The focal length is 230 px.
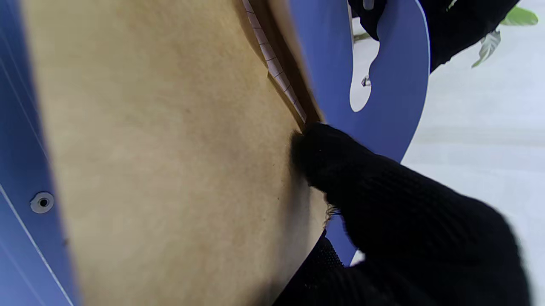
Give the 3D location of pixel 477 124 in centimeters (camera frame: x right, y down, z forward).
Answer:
(37.5, -5.0, 41.2)

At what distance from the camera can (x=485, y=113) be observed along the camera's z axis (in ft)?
1.38

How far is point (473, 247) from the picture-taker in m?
0.05

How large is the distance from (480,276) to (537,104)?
1.823 feet

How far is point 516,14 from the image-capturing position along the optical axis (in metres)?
0.54

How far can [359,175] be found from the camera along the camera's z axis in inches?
2.69

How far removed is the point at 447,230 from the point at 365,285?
0.071 feet

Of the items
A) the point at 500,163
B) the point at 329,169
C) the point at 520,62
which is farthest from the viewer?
the point at 520,62

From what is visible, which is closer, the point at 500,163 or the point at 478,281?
the point at 478,281

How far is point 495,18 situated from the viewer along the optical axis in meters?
0.11

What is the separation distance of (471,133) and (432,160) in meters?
0.08

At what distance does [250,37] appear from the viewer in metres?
0.10

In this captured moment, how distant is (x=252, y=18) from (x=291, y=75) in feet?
0.10

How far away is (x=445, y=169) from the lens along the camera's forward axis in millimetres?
392

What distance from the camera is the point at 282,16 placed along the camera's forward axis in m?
0.11

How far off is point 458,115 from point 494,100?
6.5cm

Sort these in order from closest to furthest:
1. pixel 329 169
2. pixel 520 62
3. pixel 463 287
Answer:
1. pixel 463 287
2. pixel 329 169
3. pixel 520 62

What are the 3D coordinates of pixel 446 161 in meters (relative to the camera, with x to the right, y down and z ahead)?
(0.306, 0.015, 0.399)

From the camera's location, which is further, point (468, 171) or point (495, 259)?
point (468, 171)

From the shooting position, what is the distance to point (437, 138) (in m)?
0.43

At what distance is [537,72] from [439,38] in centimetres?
52.7

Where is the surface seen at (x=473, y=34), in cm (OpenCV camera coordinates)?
(9.9, -5.7, 11.0)
